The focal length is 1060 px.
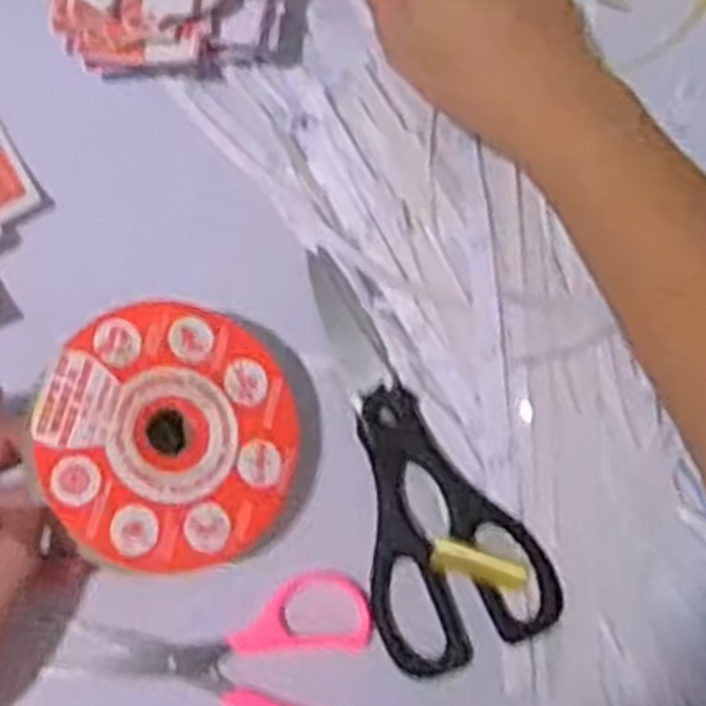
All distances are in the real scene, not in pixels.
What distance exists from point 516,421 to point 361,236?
0.109 metres

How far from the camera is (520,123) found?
1.397ft

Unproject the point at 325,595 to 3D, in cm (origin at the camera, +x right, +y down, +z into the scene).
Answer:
(-1.3, 10.5, 46.9)

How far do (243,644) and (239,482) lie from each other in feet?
0.251

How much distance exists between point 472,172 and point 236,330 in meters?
0.139

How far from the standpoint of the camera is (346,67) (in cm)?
52.1

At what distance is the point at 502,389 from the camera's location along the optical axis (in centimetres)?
48.5

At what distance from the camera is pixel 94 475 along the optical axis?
1.359 feet

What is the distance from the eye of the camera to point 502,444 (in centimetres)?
48.5

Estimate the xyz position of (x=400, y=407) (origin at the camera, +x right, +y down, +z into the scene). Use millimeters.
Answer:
(20, 24, 487)

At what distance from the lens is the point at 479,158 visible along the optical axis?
1.661 ft

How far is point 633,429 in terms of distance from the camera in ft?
1.589

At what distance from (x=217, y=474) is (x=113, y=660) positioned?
0.325 feet

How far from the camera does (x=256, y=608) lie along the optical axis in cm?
46.5

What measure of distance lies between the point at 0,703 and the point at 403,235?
273mm

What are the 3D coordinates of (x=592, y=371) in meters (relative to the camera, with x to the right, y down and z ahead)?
(0.103, 0.007, 0.488)

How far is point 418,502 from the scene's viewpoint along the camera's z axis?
481mm

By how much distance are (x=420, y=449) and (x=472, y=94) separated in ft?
0.516
